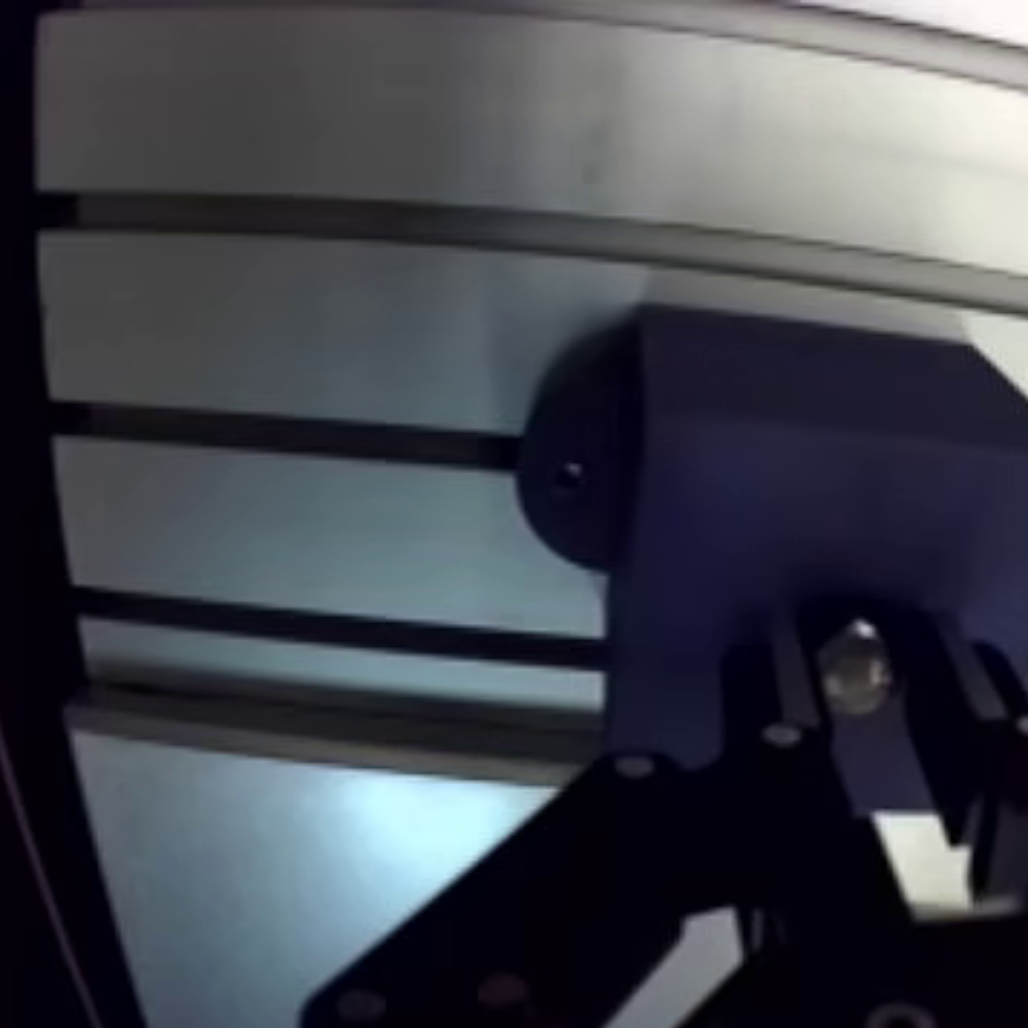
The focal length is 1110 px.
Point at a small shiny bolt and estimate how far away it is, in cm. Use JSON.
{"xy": [856, 669], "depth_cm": 17.5}
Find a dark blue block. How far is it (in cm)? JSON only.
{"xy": [836, 490], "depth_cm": 17.2}
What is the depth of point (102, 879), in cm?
29.3
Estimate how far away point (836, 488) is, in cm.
17.2
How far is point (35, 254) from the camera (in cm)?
21.5
